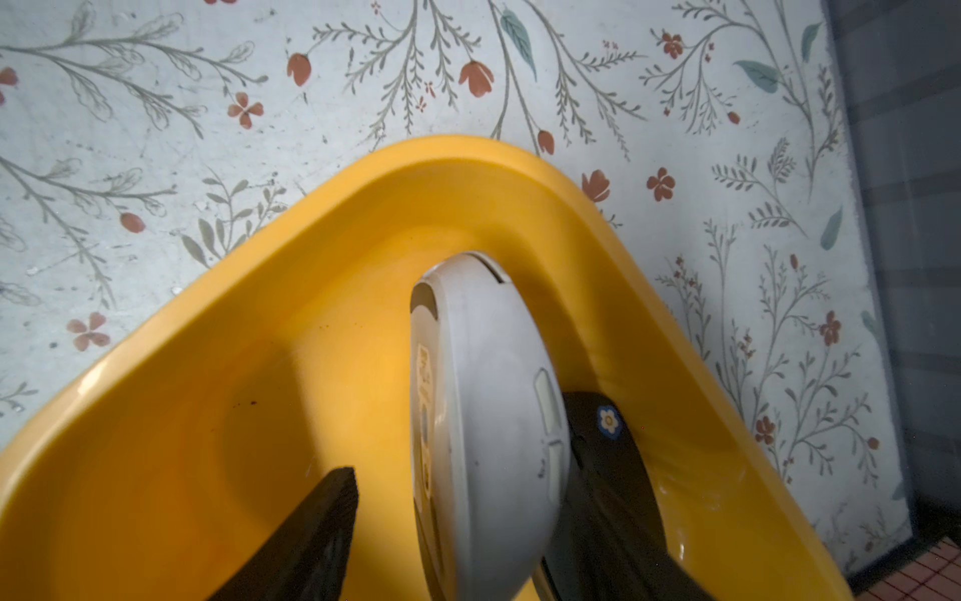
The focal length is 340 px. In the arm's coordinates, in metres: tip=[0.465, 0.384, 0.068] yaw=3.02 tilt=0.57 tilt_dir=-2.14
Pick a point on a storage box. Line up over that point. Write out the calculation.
Storage box: at (291, 244)
Spot straight below the gripper: (467, 486)
Offset right in the image: about -0.045 m
Offset up in the image: about 0.060 m
Image right, in the arm's axes = (cos(yaw), sin(yaw)) = (cos(3.02), sin(3.02)) = (-0.993, 0.121)
Image up, in the arm's axes = (-sin(yaw), cos(yaw)) = (-0.121, -0.993)
Move = offset right * image right + offset up * image up = -0.045 * (-0.993, 0.121) + 0.060 * (-0.121, -0.993) = (0.037, -0.065) m
Goal = tip + move = (0.465, 0.384) + (0.037, -0.065) = (0.502, 0.319) m
Distance to move = sqrt(0.037^2 + (-0.065)^2) = 0.075 m
Already lined up (within 0.02 m)? 0.075 >= 0.02, so no
